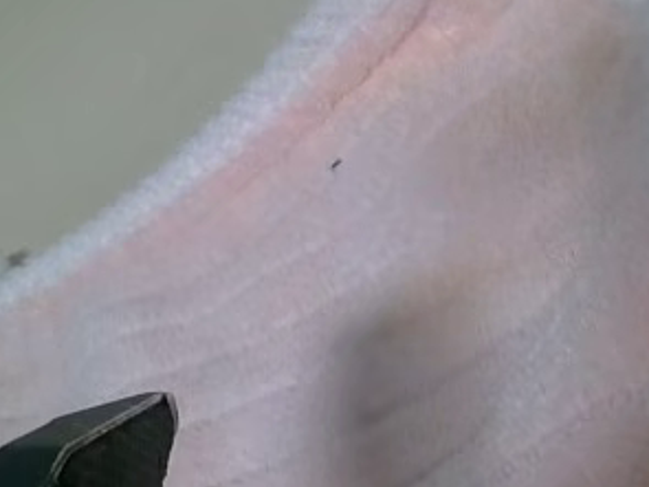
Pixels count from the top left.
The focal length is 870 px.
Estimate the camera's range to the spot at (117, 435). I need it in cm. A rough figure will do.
~9 centimetres

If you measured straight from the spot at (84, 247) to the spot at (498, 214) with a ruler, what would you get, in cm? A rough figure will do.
~10 centimetres

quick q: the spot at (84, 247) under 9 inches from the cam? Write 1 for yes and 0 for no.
1

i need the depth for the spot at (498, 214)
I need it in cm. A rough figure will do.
~11 centimetres

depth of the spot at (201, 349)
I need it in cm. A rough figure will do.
~14 centimetres

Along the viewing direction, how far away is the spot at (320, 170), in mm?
~140 millimetres

